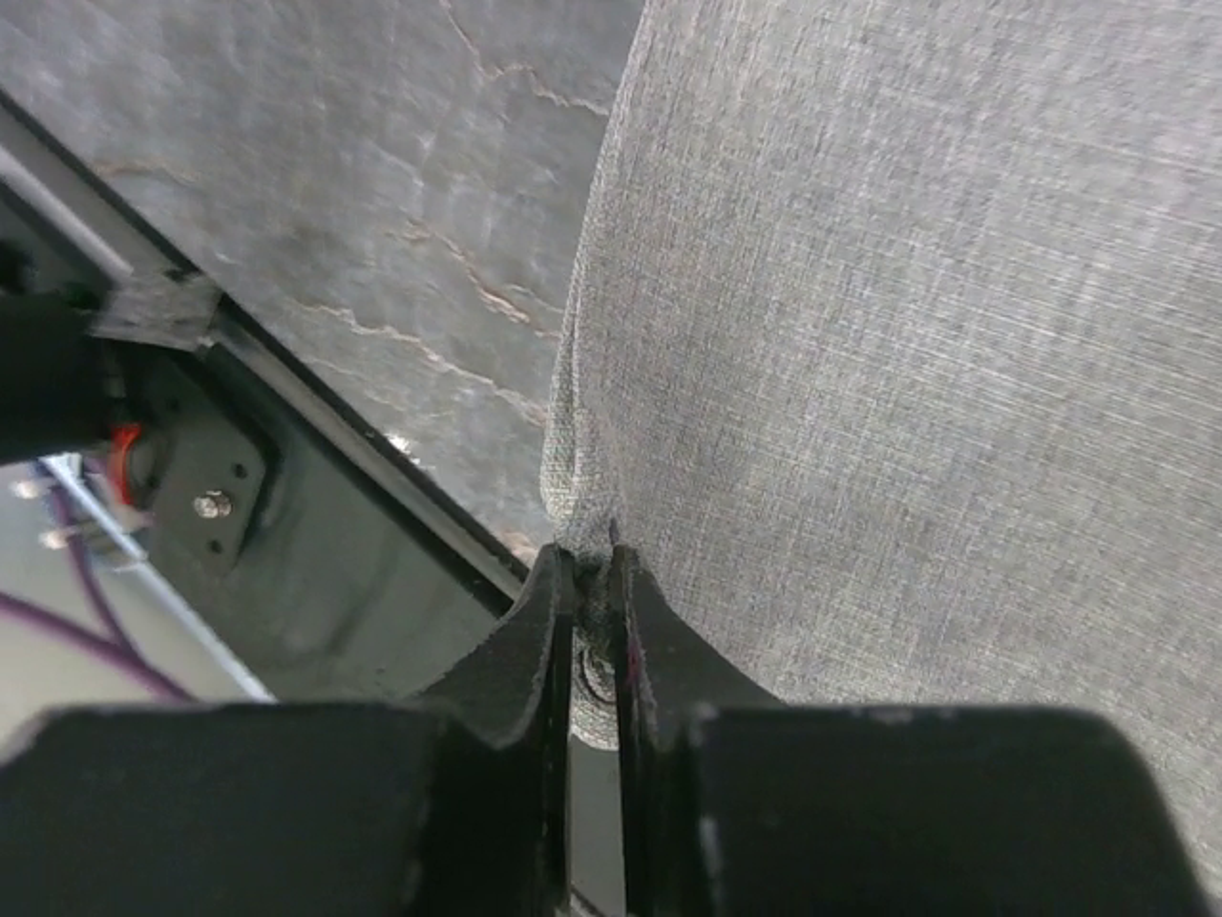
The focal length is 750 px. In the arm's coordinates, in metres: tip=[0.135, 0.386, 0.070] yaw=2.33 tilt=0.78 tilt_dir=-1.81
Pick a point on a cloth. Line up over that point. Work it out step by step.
Cloth: at (888, 396)
Going straight down, the gripper lands at: (700, 495)
Error right in the picture ~ 0.045 m
Error up in the picture ~ 0.029 m
Picture right, in the arm's axes = (cos(yaw), sin(yaw)) = (cos(2.33), sin(2.33)) = (-0.688, 0.725)
Picture up, in the arm's axes = (-sin(yaw), cos(yaw)) = (-0.725, -0.688)
Move = error right * picture right + error up * picture up = 0.045 * (-0.688, 0.725) + 0.029 * (-0.725, -0.688) = (-0.052, 0.013) m
Goal = tip + move = (0.135, 0.386) + (-0.052, 0.013) = (0.083, 0.399) m
Length of the move = sqrt((-0.052)**2 + 0.013**2) = 0.054 m
Lined up to begin with (within 0.02 m)? 0.054 >= 0.02, so no
